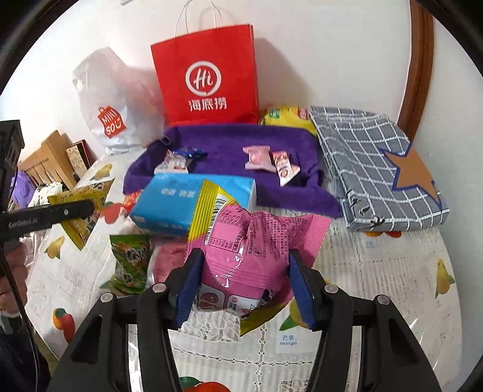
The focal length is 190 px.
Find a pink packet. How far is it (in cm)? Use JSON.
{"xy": [286, 170], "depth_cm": 27.5}
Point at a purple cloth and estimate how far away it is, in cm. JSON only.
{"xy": [223, 142], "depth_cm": 40.9}
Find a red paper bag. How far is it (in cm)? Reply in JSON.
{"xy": [207, 70], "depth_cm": 31.2}
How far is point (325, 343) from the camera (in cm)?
4.5
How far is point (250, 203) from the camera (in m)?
0.211
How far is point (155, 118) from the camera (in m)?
0.414
